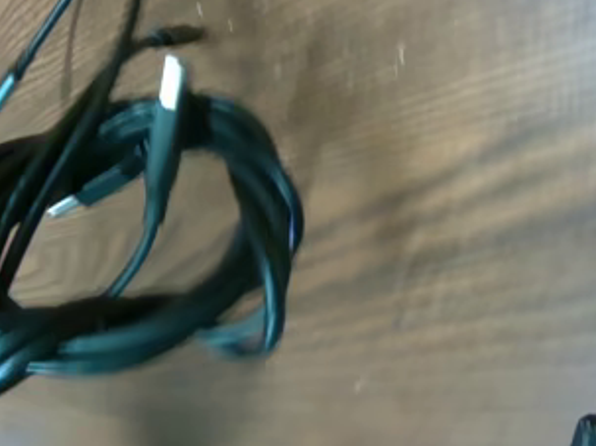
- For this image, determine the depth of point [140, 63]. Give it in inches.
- 11.6 inches
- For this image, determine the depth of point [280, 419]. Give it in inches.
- 11.6 inches
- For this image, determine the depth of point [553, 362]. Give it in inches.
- 7.6 inches
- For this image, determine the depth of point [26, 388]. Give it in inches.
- 21.3 inches
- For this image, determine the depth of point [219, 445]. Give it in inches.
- 13.3 inches
